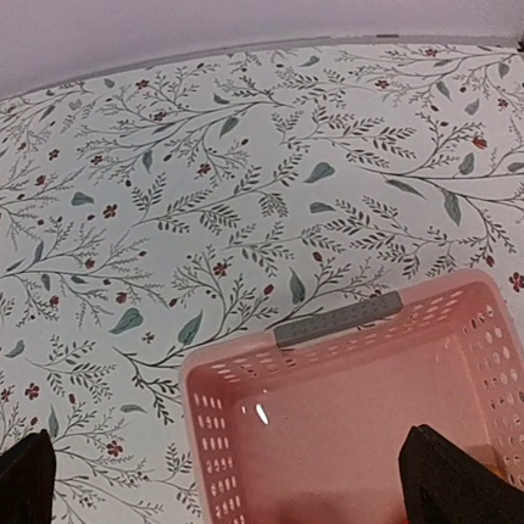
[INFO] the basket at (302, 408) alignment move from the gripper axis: 2.4 inches right, 5.9 inches down
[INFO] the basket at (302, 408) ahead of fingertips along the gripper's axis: 5.9 inches
